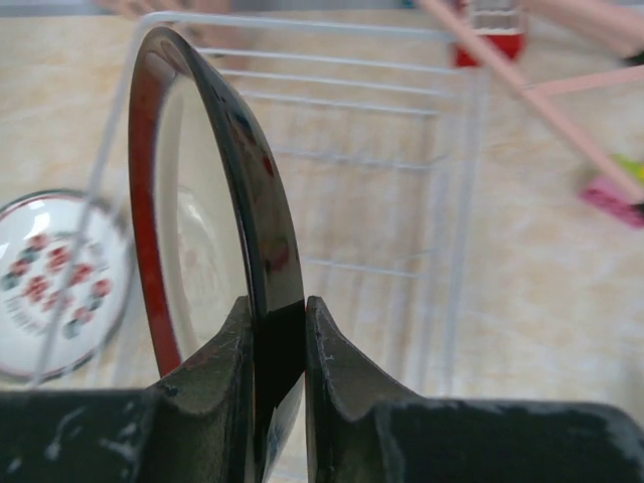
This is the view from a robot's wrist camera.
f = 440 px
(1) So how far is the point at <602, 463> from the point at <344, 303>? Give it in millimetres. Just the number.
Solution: 400
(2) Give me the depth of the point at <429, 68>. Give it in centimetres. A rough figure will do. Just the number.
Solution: 49
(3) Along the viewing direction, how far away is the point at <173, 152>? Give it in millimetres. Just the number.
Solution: 233
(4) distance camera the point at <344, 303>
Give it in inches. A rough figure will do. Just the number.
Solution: 17
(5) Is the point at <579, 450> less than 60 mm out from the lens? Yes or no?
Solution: yes
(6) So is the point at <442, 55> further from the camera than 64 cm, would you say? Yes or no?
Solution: no
